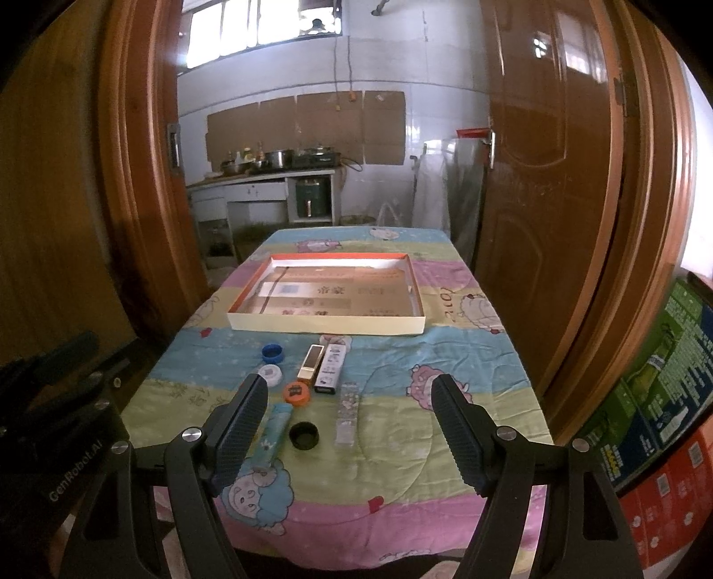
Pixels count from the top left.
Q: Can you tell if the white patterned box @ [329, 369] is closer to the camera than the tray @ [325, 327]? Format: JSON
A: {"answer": true}
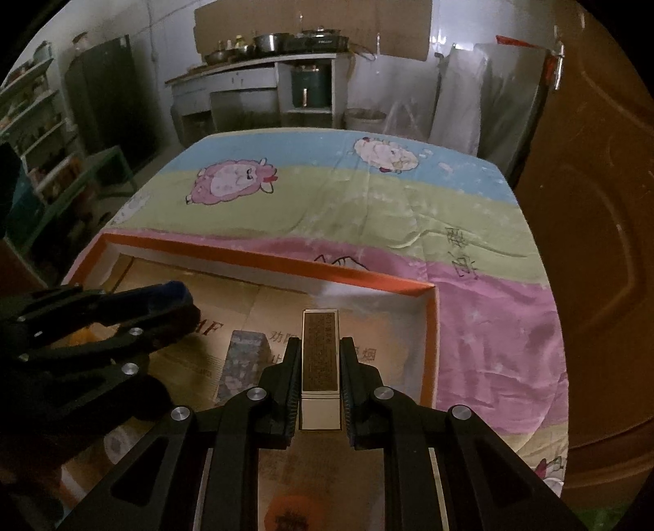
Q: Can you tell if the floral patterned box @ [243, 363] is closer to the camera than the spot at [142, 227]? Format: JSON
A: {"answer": true}
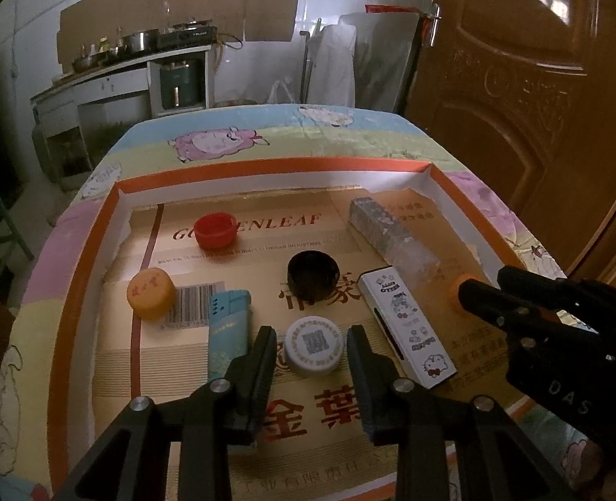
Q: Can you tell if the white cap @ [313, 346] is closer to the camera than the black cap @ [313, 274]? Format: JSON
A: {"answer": true}
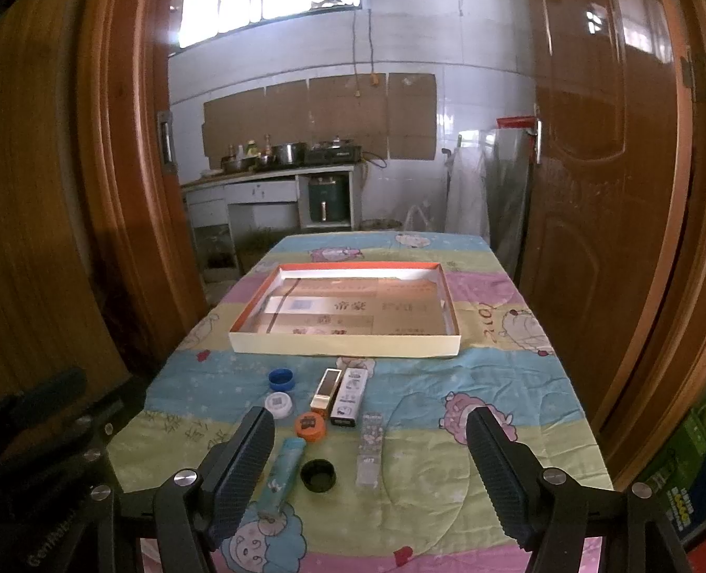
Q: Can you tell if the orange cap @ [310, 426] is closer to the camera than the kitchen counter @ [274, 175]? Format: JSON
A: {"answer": true}
